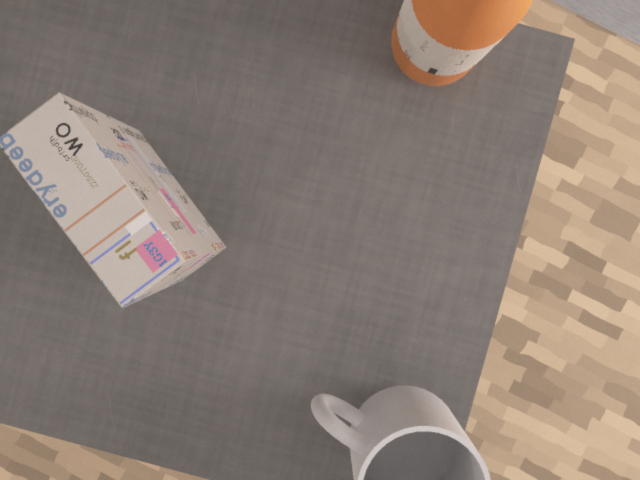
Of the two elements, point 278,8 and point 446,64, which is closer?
point 446,64

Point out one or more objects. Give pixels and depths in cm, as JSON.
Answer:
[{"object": "box", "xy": [111, 197], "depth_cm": 37.1}]

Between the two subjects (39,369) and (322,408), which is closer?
(322,408)

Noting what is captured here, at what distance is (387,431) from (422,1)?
0.765 ft

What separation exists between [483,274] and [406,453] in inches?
5.23

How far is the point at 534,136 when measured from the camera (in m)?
0.537

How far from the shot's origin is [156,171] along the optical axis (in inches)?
18.96

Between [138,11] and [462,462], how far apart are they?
0.368 m

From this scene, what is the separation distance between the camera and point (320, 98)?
1.758ft

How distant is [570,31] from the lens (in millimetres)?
535

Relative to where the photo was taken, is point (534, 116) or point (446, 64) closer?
point (446, 64)

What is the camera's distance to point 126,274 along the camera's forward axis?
373 mm

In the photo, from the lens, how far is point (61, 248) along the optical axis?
21.21 inches

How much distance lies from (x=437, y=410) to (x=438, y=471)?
0.258 ft

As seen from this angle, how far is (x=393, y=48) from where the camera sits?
52.8 centimetres

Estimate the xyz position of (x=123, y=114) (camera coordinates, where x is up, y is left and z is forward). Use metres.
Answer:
(0.085, 0.133, 0.536)

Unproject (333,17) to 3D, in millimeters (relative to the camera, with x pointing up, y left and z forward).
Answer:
(150, -9, 534)

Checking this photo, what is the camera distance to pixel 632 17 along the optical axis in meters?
1.439
